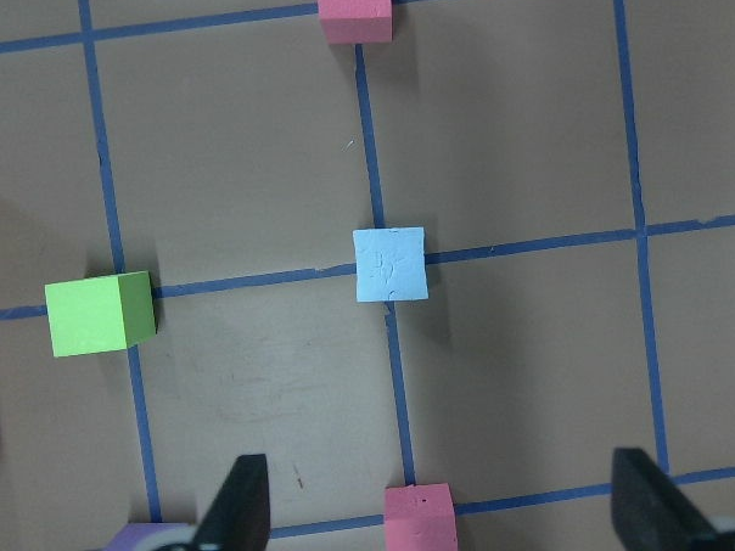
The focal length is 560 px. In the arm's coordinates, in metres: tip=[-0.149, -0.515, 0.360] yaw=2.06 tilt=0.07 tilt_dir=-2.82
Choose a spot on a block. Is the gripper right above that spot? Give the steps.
Block: at (391, 253)
Where the gripper would land: (402, 308)
Gap right in the image ≈ -0.010 m
Gap up in the image ≈ 0.052 m
Image right, in the arm's axes = (cos(yaw), sin(yaw)) = (cos(2.06), sin(2.06)) = (-0.470, 0.883)
Image up, in the arm's axes = (-sin(yaw), cos(yaw)) = (-0.883, -0.470)
Move = gap right × image right + gap up × image up = -0.010 × (-0.470, 0.883) + 0.052 × (-0.883, -0.470) = (-0.041, -0.033) m
Goal = tip + move = (-0.149, -0.515) + (-0.041, -0.033) = (-0.190, -0.548) m
Length of the move = √((-0.041)² + (-0.033)²) = 0.053 m
Lined up (within 0.02 m)? 0.053 ≥ 0.02, so no
